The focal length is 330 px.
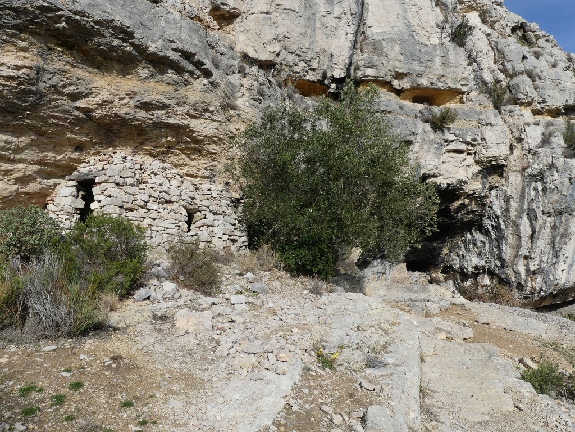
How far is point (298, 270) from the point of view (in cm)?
859

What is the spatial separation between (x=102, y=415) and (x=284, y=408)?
167cm

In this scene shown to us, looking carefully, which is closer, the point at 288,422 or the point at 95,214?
the point at 288,422

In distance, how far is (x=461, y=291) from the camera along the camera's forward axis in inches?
615

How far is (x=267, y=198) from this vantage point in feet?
30.8

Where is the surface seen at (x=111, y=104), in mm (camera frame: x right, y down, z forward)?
(-4287, -2714, 7949)

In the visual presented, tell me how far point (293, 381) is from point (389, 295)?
357 inches

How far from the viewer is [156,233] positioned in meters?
8.37

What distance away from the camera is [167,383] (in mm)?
3457

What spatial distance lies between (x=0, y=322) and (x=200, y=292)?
2.83 metres

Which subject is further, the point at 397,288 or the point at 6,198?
the point at 397,288

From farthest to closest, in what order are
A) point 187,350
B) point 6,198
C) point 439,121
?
point 439,121
point 6,198
point 187,350

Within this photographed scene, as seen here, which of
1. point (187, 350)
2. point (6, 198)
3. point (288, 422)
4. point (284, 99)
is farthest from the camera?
point (284, 99)

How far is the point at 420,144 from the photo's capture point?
1315cm

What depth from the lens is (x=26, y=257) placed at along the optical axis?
5.72 meters

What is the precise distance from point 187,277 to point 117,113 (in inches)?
184

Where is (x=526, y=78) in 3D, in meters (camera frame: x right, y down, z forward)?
(10.78, -6.18, 14.69)

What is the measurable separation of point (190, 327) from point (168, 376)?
3.70 ft

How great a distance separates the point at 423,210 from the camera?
1014cm

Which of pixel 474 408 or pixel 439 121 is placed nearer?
pixel 474 408

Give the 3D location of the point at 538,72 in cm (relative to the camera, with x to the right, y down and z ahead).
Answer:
(1162, -662, 1512)

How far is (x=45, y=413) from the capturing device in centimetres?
271

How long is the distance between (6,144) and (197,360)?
6.97 metres
